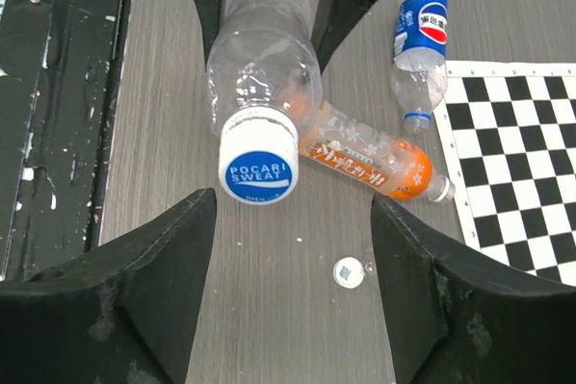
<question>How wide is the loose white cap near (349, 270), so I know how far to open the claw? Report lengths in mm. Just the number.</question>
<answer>34</answer>
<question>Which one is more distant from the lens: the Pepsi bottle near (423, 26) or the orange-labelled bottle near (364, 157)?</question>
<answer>Pepsi bottle</answer>
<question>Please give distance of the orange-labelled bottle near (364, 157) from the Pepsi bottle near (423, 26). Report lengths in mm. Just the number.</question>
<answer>187</answer>
